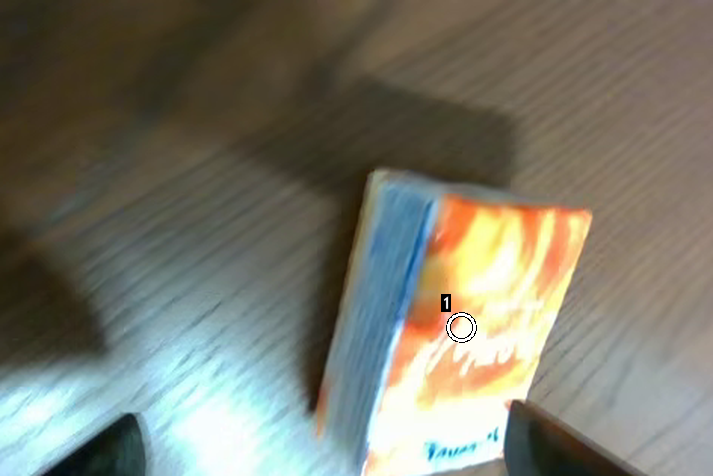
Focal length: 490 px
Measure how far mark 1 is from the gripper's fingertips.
1.6 in

